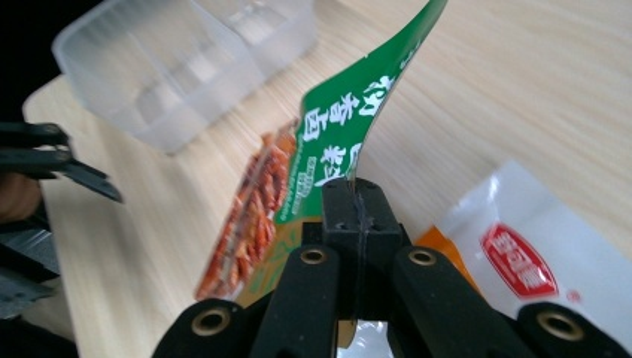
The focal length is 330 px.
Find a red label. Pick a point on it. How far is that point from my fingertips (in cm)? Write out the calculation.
Where the fingertips would meet: at (341, 198), depth ≈ 11.2 cm
Red label: at (519, 264), depth ≈ 16.6 cm
Forward = object depth − fingertip depth = 16.6 − 11.2 = 5.4 cm
Right of the fingertips ≈ 9.6 cm
Down from the fingertips ≈ 3.8 cm
Distance = √(forward² + right² + down²) = √(5.4² + 9.6² + 3.8²) = 11.7 cm
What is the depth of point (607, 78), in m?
0.26
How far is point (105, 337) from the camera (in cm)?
26.5
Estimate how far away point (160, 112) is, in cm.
37.5
